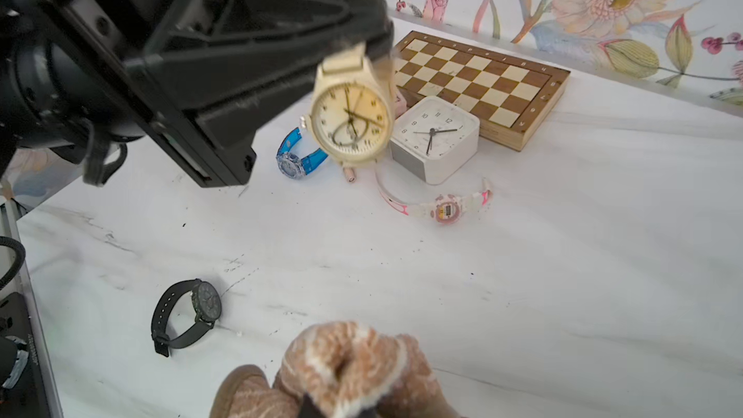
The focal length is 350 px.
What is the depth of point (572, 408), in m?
0.27
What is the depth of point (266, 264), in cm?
40.2
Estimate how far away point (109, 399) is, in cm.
35.0
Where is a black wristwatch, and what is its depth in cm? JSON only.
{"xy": [207, 304], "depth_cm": 36.1}
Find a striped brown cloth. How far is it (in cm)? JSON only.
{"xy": [360, 369], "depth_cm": 7.5}
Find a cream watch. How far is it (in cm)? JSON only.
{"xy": [349, 120], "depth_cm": 12.2}
